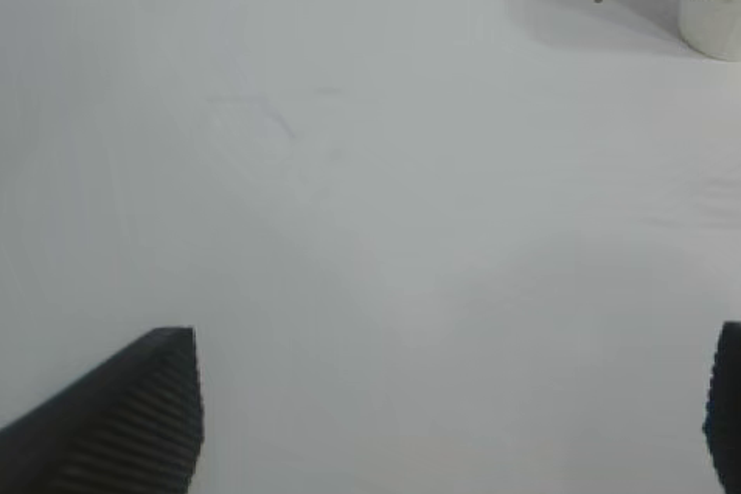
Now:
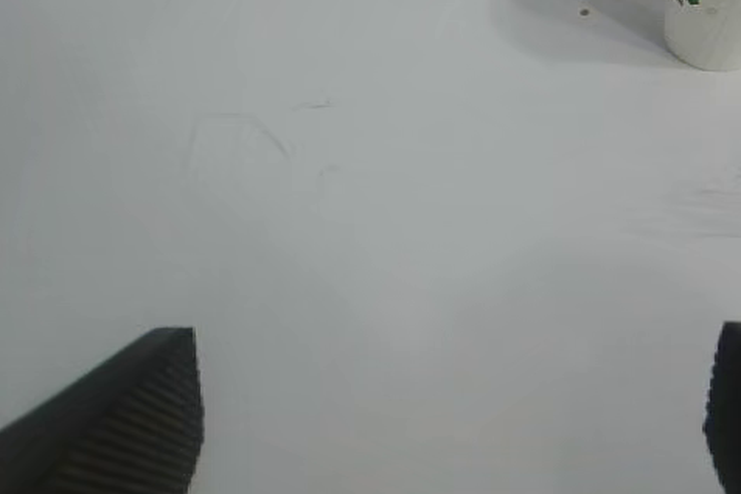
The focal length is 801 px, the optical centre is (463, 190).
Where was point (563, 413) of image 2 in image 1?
[568, 403]
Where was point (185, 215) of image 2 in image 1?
[195, 198]
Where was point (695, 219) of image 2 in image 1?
[706, 211]
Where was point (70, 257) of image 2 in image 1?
[81, 238]
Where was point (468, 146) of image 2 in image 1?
[478, 134]
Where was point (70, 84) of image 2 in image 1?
[83, 66]
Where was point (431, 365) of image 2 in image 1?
[437, 352]
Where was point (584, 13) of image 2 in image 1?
[598, 0]
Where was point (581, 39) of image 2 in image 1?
[595, 27]
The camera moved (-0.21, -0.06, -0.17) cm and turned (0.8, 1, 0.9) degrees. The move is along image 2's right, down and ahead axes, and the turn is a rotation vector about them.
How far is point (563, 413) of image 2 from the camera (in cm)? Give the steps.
Match in image 1: (568, 403)
Lens distortion: small
Without the rotation = (568, 403) rotated by (-0.8, -1, -0.9) degrees = (558, 413)
Disparity in x = 558 - 563 = -5 px, too small to triangulate
Depth by eye ≈ 34.9 cm
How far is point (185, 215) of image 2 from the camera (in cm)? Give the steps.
Match in image 1: (195, 198)
Lens distortion: small
Without the rotation = (195, 198) rotated by (-0.8, -1, -0.9) degrees = (180, 214)
Disparity in x = 180 - 185 = -5 px, too small to triangulate
Depth by eye ≈ 41.6 cm
